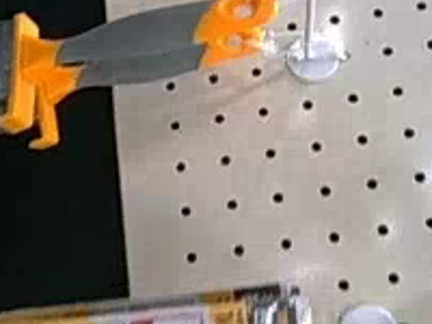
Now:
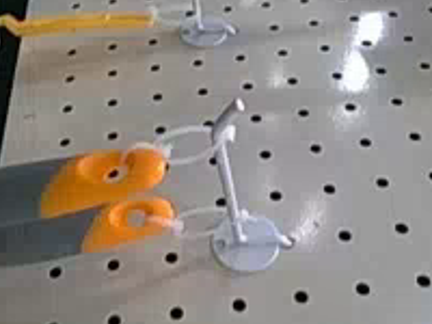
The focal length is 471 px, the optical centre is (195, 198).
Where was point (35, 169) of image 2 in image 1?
[187, 10]
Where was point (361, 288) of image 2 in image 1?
[397, 91]
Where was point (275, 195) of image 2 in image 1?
[334, 19]
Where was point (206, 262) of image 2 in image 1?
[283, 74]
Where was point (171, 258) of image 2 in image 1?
[256, 72]
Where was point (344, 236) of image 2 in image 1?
[387, 52]
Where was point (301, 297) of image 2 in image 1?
[353, 98]
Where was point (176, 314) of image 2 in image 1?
[263, 112]
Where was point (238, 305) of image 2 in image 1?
[307, 105]
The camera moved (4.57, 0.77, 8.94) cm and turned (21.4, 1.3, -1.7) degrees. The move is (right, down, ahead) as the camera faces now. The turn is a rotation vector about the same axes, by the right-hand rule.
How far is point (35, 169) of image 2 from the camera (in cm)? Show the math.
In image 1: (187, 10)
Lens distortion: small
Without the rotation = (187, 10) rotated by (-21.4, -1.3, 1.7) degrees = (180, 195)
Shift in x = 180 - 35 = 145 px
Pixels from centre = 180 - 195 = -15 px
Depth = (focal length * move right - pixels from centre * move ahead) / shift = (471 * 4.57 - (-15) * 8.94) / 145 = (2152.47 - (-134.1)) / 145 = 2286.57 / 145 = 15.8 cm
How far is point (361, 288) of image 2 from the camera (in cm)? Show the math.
In image 1: (397, 91)
Lens distortion: small
Without the rotation = (397, 91) rotated by (-21.4, -1.3, 1.7) degrees = (383, 275)
Shift in x = 383 - 361 = 22 px
Pixels from centre = 383 - 195 = 188 px
Depth = (focal length * move right - pixels from centre * move ahead) / shift = (471 * 4.57 - 188 * 8.94) / 22 = (2152.47 - 1680.72) / 22 = 471.75 / 22 = 21.4 cm
